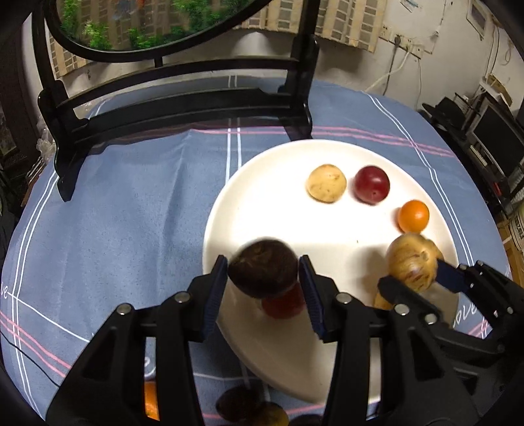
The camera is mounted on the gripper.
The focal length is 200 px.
To help someone find the dark red plum, should I tell them to look right of the red fruit at (283, 304) in the image?
yes
If the two objects switched spots, which would shift right in the camera's view, the dark red plum or the red fruit at (283, 304)?
the red fruit
To avoid crossing, the arm entering from the image's left edge should take which object, the tan purple-streaked fruit at (410, 262) or the pale yellow fruit at (326, 183)?
the pale yellow fruit
Judging sizes from this photo as if everything were the same distance away, would you underestimate or overestimate the size of the pale yellow fruit at (326, 183) relative to the tan purple-streaked fruit at (410, 262)?
underestimate
If this photo were converted to a disparity image with closer points shown lighter, which would be lighter, the dark brown fruit at (263, 268) or the dark red plum?
the dark brown fruit
Suppose each object is pasted where the other one was. Is the dark brown fruit at (263, 268) now to the left or right of the tan purple-streaked fruit at (410, 262)?
right
